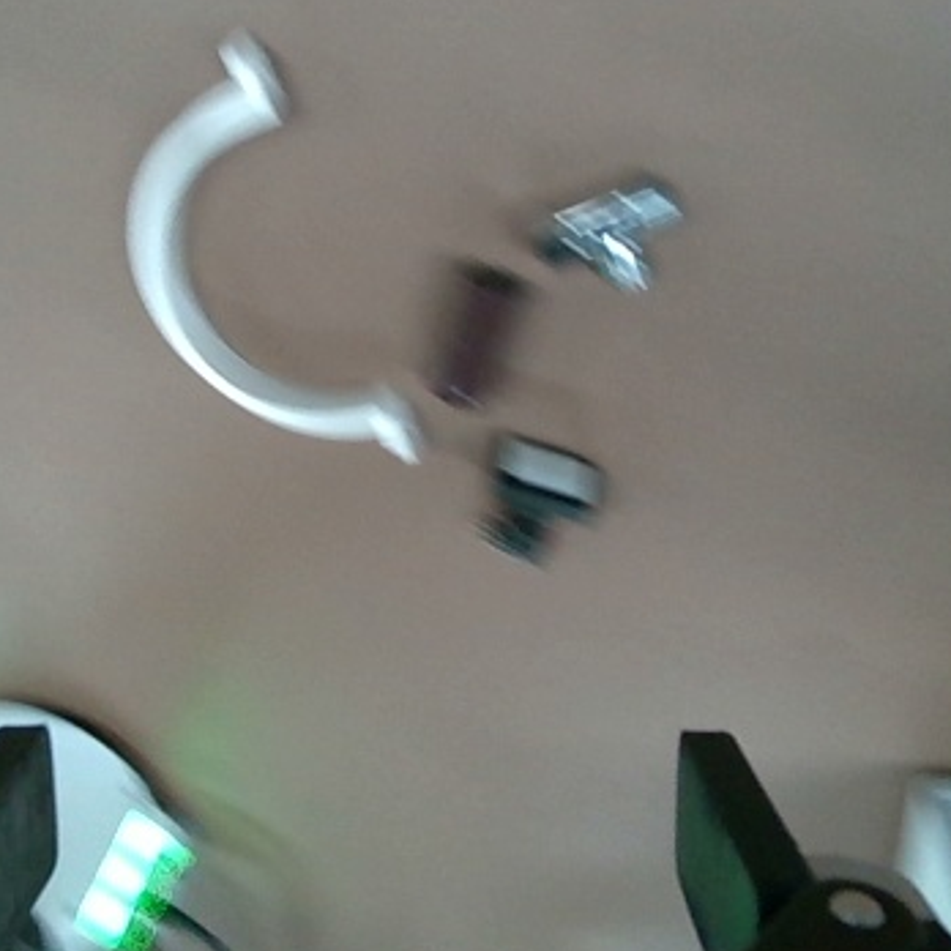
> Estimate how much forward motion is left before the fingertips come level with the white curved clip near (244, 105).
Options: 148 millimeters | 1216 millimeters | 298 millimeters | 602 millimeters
298 millimeters
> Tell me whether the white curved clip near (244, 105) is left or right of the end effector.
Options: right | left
left
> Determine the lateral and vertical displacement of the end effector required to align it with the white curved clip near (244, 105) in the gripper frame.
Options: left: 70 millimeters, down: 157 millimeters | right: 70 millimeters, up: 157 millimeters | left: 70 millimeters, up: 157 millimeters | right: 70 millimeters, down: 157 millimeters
left: 70 millimeters, up: 157 millimeters
